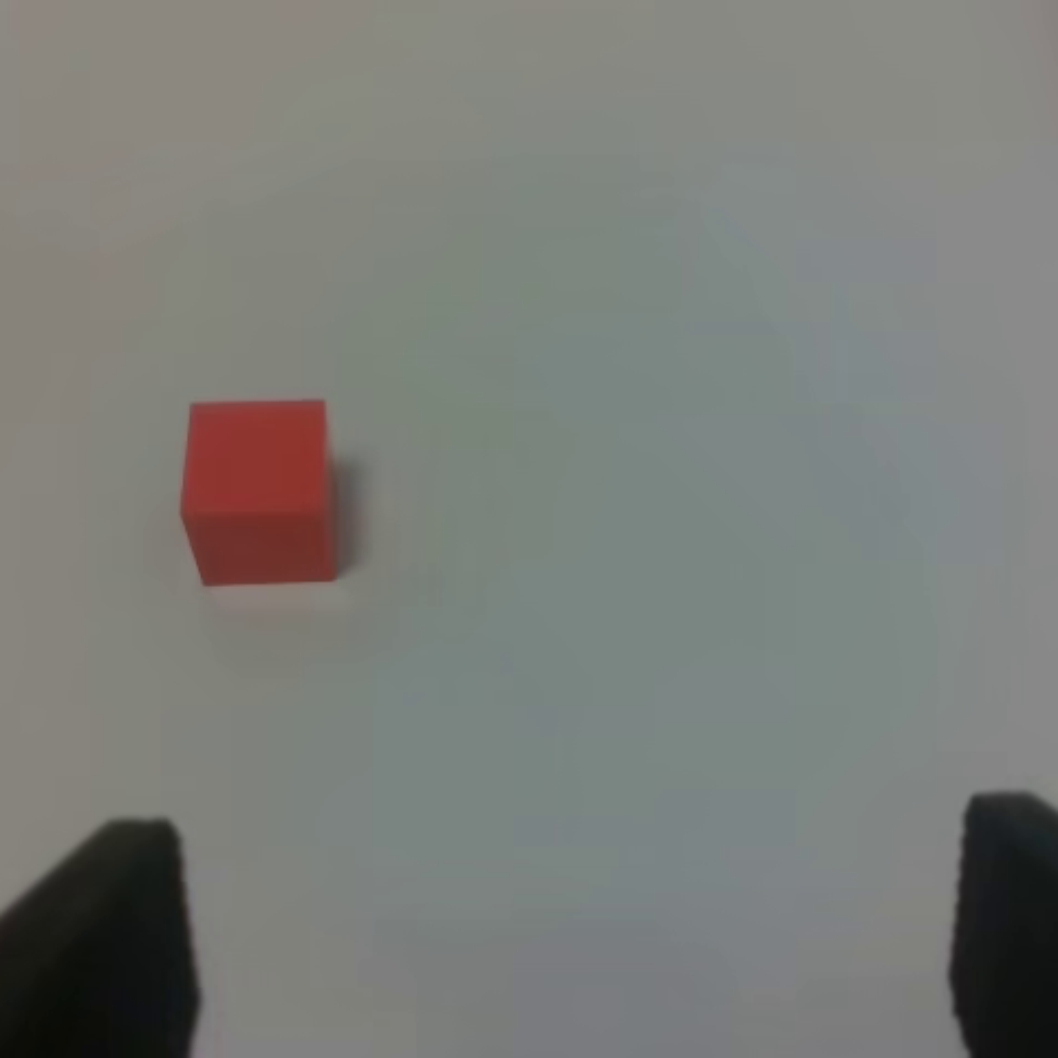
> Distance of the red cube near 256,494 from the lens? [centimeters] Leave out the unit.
38.1
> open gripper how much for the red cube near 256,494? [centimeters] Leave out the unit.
4.2
